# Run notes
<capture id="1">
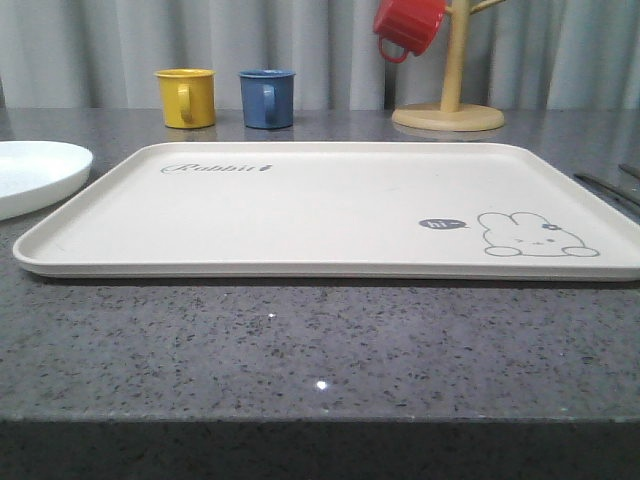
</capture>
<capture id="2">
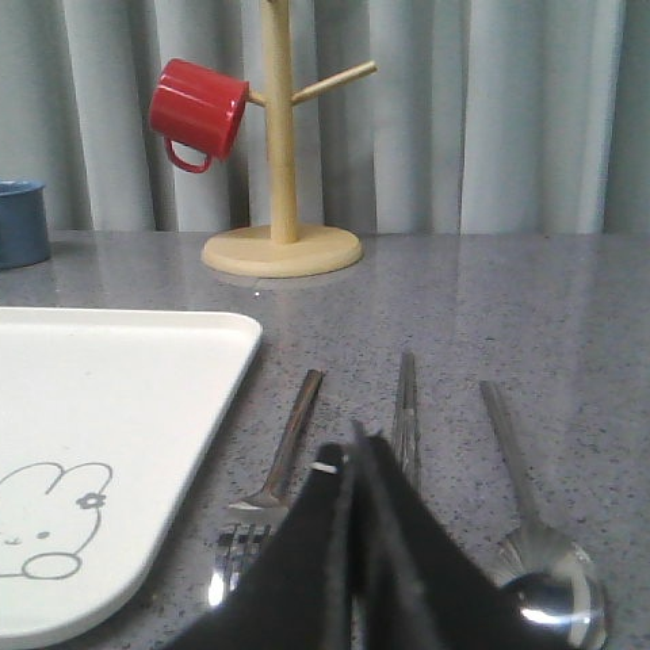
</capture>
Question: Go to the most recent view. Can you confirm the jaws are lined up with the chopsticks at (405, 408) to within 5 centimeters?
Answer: no

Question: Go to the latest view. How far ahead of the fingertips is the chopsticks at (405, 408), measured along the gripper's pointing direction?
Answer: 21.1 centimeters

